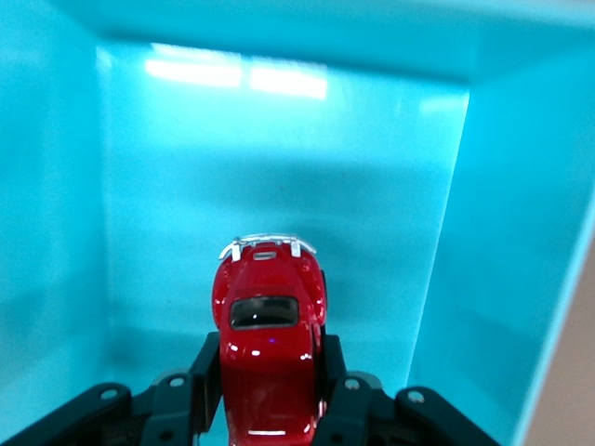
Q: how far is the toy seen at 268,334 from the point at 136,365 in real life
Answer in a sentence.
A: From the point at 136,365 to the toy seen at 268,334 it is 17.4 cm.
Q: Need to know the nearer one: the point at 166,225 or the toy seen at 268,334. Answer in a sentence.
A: Of the point at 166,225 and the toy seen at 268,334, the lower depth value goes to the toy seen at 268,334.
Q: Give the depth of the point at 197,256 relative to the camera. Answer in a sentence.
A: The picture puts the point at 197,256 at a depth of 23.4 cm.
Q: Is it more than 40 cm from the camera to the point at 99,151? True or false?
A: false
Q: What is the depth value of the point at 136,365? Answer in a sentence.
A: The point at 136,365 appears at a camera distance of 25.0 cm.
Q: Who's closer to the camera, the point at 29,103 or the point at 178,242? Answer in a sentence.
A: Between the point at 29,103 and the point at 178,242, the one that comes first in depth is the point at 29,103.
